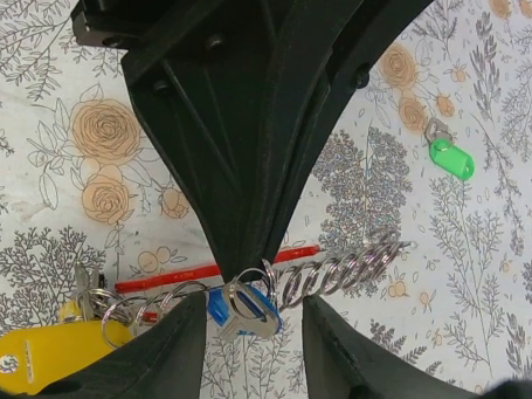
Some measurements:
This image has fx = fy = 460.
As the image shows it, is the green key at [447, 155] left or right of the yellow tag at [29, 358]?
Right
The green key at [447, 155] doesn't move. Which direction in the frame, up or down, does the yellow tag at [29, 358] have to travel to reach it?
Up
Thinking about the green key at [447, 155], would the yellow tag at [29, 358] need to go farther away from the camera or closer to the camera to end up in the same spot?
Farther
